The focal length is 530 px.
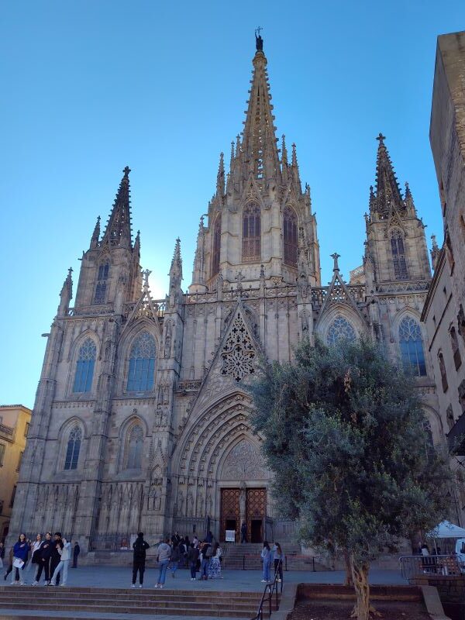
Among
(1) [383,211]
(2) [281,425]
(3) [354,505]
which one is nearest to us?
(3) [354,505]

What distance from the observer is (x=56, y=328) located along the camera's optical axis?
36.0m

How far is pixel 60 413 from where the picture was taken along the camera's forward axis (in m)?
33.4

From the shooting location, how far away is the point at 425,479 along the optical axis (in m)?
13.0

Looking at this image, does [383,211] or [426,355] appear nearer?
[426,355]

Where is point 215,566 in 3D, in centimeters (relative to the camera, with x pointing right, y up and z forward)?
(-67, -980, 2027)

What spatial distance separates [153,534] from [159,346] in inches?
454

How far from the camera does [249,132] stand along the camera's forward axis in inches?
1973

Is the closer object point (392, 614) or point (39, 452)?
point (392, 614)

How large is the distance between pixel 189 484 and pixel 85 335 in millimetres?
12557

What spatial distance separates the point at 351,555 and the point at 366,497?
54.5 inches

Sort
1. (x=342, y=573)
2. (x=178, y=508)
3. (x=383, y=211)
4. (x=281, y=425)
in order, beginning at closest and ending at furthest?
(x=281, y=425) → (x=342, y=573) → (x=178, y=508) → (x=383, y=211)

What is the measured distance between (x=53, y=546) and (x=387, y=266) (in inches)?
1053

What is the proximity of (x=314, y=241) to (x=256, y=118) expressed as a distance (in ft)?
47.3

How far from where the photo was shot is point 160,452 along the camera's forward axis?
29188 mm

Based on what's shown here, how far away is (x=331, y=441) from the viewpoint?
12367 millimetres

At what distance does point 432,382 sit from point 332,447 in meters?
19.4

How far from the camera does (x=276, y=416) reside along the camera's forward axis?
14281mm

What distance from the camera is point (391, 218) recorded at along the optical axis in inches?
1455

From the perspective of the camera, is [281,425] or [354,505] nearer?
[354,505]

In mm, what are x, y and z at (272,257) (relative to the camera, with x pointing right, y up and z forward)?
(3022, 3961, 40094)

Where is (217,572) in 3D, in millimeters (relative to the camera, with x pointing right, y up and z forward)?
(-582, -10095, 20375)
